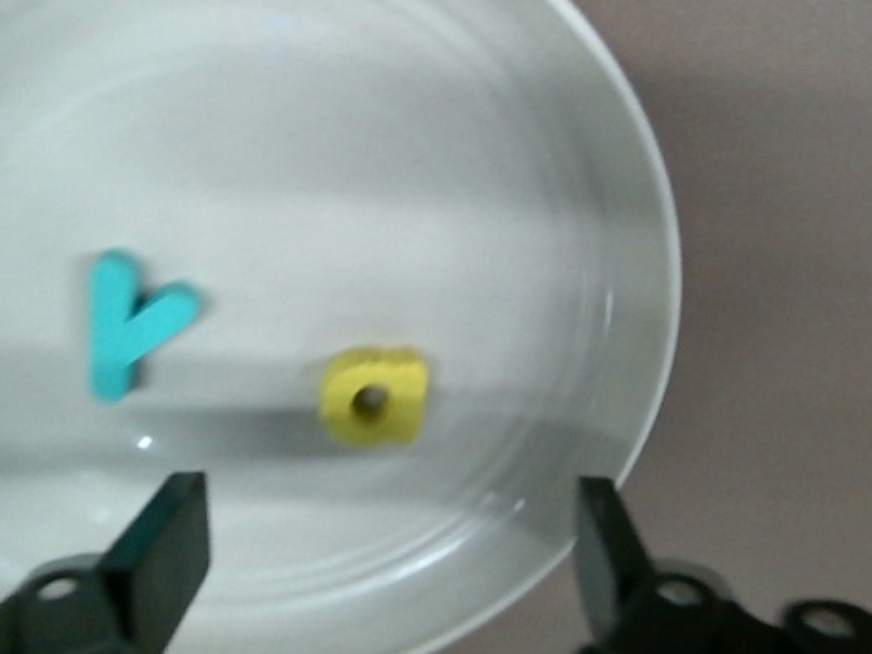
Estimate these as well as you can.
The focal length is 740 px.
Find: distance between gripper tips and the beige plate at (x=578, y=119). Roughly is fine.
9cm
